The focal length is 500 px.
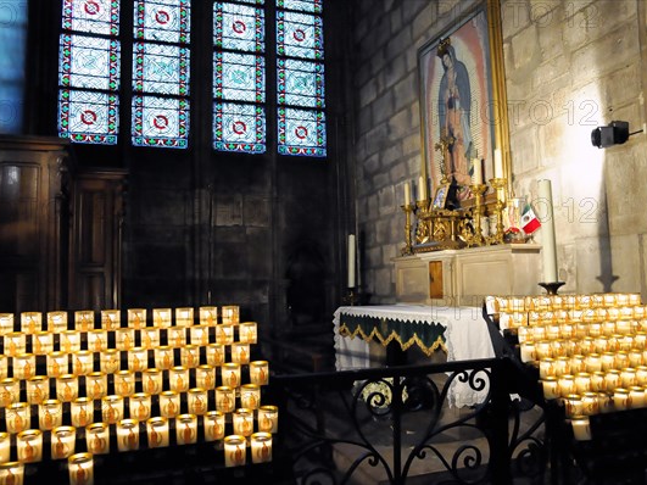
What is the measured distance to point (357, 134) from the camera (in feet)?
26.9

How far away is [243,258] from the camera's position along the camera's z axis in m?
7.58

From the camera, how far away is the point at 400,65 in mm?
6965

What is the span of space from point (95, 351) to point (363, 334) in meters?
3.03

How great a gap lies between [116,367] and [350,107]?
6.95 m

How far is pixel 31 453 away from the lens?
1.66m

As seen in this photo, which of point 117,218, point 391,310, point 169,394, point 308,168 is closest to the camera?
point 169,394

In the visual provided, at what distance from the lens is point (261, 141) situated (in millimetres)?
7877

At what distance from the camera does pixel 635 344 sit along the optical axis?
2.43 meters

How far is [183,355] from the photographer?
2158 mm

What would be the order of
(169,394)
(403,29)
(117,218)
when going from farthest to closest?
1. (403,29)
2. (117,218)
3. (169,394)

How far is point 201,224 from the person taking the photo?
7.33 meters

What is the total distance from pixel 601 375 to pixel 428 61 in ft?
16.1

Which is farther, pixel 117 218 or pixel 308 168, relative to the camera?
pixel 308 168

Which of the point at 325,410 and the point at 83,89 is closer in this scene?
the point at 325,410

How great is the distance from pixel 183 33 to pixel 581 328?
7.21 m

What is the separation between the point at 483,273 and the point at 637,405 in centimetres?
220

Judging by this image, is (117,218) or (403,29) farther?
(403,29)

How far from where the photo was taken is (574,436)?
80.3 inches

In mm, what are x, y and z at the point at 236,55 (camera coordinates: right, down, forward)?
(-1379, -2979, 7860)

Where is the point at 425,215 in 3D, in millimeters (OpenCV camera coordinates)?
(1033, -278, 5057)

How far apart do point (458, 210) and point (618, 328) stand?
287cm

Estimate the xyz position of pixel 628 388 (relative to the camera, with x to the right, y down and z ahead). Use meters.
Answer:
(1.34, 0.64, 2.22)
